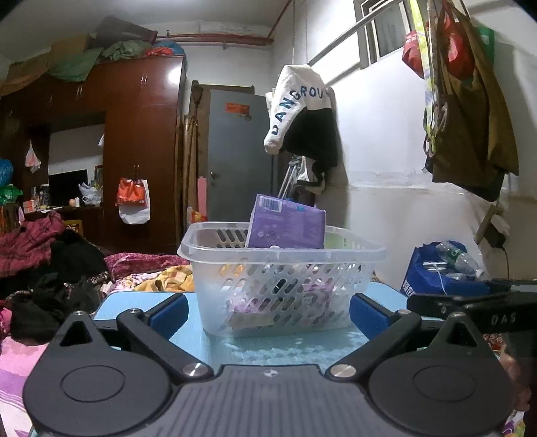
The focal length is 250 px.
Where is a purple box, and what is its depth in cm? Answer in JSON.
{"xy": [288, 223], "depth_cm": 38.3}
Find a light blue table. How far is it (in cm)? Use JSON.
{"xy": [254, 350], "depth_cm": 29.6}
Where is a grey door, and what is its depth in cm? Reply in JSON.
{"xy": [238, 151], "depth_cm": 263.6}
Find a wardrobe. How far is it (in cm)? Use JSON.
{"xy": [141, 134], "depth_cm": 205.8}
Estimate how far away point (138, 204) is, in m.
2.146
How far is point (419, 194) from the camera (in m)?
0.852
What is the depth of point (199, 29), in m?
2.234
